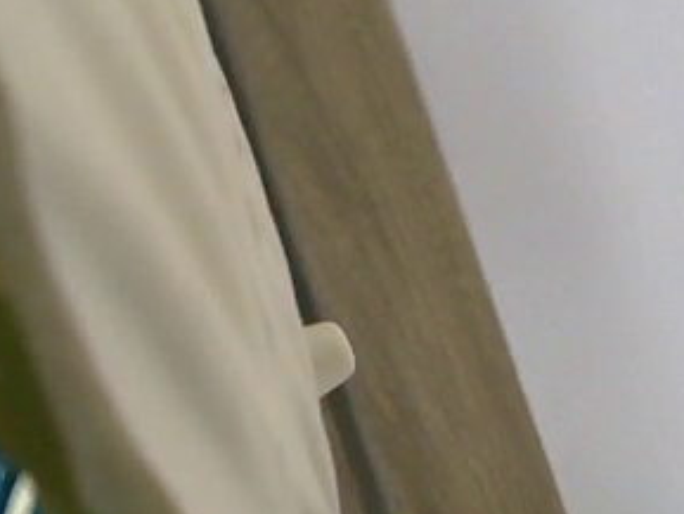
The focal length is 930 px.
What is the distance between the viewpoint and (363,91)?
1.327 feet

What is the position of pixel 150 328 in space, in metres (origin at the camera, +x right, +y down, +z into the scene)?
(-0.014, 0.005, 0.067)

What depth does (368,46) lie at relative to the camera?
1.328 feet

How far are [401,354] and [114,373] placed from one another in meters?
0.378

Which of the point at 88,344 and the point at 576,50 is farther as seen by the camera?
the point at 576,50

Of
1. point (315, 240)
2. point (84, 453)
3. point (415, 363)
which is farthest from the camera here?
point (415, 363)

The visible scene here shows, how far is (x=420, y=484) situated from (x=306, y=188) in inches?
6.48

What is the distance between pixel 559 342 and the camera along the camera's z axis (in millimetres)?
471

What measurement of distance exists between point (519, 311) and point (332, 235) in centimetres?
12.8

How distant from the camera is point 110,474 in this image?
0.061 metres

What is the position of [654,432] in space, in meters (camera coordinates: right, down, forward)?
(0.155, 0.087, 0.465)

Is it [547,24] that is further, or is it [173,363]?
[547,24]

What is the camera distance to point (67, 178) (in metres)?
0.062

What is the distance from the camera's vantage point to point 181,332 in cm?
7.0

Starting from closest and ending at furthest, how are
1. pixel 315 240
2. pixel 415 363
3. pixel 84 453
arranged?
pixel 84 453 → pixel 315 240 → pixel 415 363

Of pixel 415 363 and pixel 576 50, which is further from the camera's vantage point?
pixel 415 363

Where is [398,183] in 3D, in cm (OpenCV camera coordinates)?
(2.6, -3.4, 42.6)

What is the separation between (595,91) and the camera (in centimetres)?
37.3

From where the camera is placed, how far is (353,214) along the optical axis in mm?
406

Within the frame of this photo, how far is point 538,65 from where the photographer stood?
0.383 meters

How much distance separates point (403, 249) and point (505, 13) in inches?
4.61

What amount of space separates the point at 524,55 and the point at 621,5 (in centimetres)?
5.0
